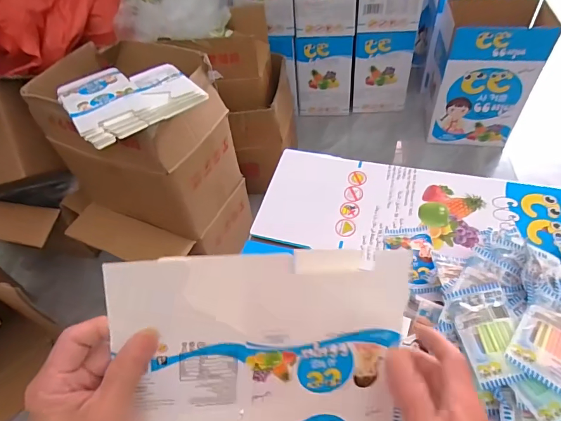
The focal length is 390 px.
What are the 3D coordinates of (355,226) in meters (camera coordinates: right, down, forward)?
(0.115, 0.025, 0.601)

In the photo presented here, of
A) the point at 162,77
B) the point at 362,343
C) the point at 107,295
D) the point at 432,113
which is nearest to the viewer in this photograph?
the point at 107,295

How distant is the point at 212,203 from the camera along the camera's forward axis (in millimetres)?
1039

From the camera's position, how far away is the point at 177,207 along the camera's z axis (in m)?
0.989

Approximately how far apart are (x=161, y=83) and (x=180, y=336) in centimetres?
65.0

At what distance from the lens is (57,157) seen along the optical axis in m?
1.072

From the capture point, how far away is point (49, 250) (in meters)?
1.145

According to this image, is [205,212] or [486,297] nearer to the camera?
[486,297]

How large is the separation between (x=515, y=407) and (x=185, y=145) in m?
0.734

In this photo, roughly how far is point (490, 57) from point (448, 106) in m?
0.208

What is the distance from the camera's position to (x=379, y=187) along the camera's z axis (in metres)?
0.646

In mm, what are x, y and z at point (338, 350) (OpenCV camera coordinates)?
(51, 121, 340)

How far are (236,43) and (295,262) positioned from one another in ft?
3.081

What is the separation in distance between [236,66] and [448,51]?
0.678m

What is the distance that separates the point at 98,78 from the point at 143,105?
204 millimetres

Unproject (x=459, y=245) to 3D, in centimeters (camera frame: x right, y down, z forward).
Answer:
(25.7, 5.1, 56.4)

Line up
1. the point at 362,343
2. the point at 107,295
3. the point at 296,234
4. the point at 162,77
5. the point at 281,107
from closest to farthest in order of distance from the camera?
the point at 107,295
the point at 362,343
the point at 296,234
the point at 162,77
the point at 281,107

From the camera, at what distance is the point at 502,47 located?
118.8 centimetres

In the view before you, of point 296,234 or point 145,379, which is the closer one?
point 145,379

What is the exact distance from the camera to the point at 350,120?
1.656m

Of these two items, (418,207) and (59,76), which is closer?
(418,207)

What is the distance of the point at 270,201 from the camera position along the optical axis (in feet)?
2.094

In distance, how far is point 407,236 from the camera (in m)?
0.573
